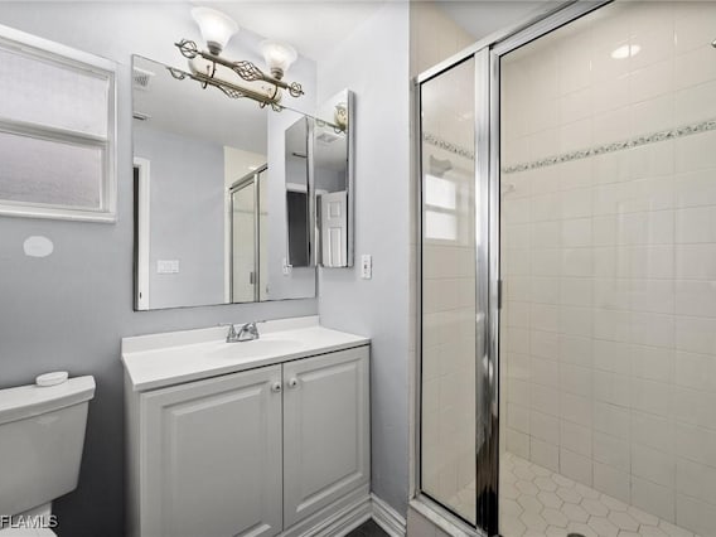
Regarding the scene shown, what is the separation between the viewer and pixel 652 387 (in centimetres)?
157

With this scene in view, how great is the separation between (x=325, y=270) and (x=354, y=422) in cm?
84

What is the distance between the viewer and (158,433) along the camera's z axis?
114 centimetres

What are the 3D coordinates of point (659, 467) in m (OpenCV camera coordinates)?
(1.40, 0.92, 1.54)

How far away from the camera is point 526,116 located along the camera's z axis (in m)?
1.63

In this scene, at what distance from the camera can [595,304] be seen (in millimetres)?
1724

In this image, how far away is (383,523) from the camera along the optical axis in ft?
5.27

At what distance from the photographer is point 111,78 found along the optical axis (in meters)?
1.48

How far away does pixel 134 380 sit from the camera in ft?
3.80

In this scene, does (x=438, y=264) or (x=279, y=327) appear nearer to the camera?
(x=438, y=264)

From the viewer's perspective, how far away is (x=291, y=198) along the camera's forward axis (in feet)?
6.51

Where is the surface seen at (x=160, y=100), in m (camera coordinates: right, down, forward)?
(-0.88, -0.75, 1.60)

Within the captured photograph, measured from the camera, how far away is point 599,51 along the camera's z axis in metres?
1.59

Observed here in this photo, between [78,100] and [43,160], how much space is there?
278 mm

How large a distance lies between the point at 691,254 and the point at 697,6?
987 mm

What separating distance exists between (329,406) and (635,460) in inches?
59.2

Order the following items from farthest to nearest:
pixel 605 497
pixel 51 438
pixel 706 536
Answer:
pixel 605 497 > pixel 706 536 > pixel 51 438

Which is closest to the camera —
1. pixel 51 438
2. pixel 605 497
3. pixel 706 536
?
pixel 51 438

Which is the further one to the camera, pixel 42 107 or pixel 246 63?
pixel 246 63

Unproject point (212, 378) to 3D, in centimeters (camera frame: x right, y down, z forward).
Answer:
(-51, 39, 124)

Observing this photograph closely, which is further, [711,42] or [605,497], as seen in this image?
[605,497]

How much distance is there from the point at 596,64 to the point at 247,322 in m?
2.17

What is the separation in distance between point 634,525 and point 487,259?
1.43 meters
